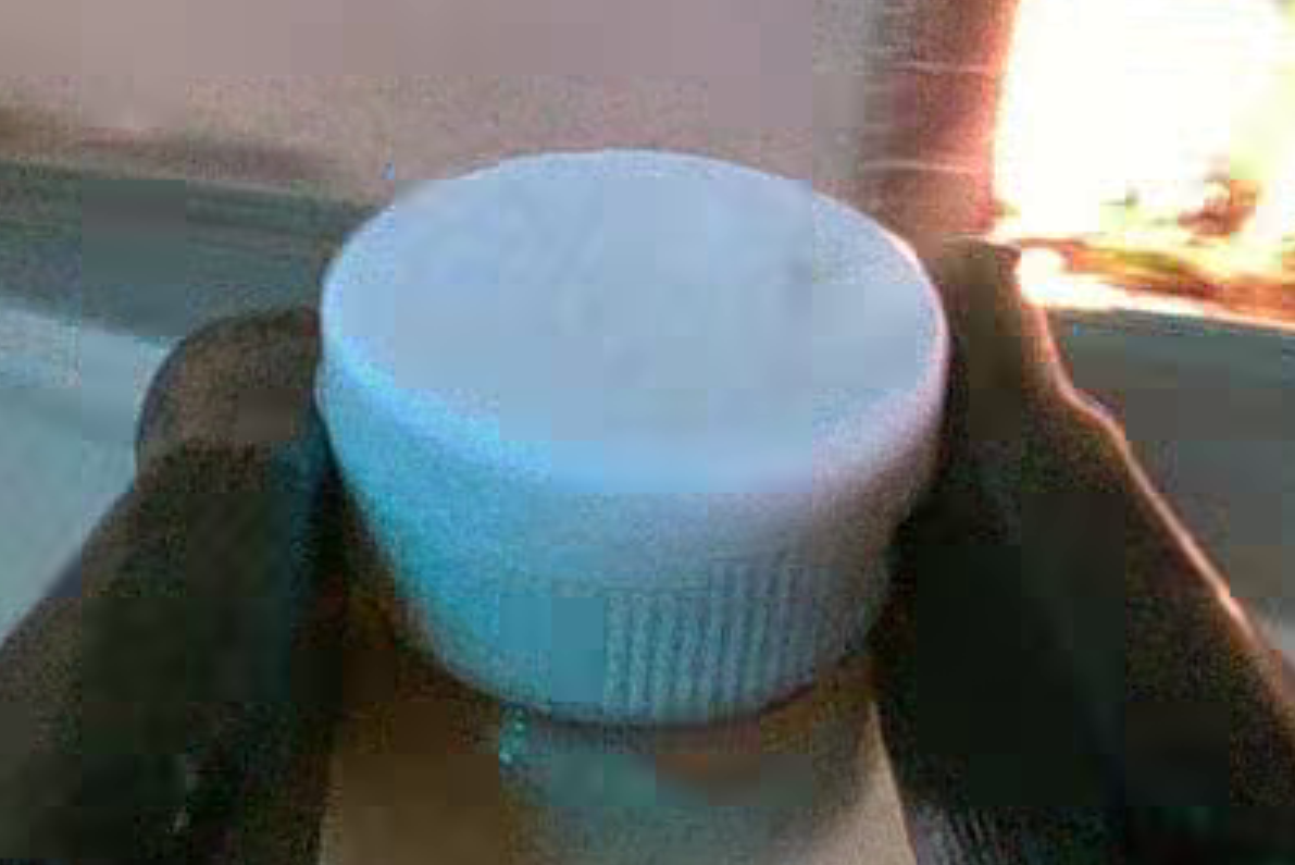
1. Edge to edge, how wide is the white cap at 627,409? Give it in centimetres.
3.2 cm
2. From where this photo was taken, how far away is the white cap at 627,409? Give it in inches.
2.7 in
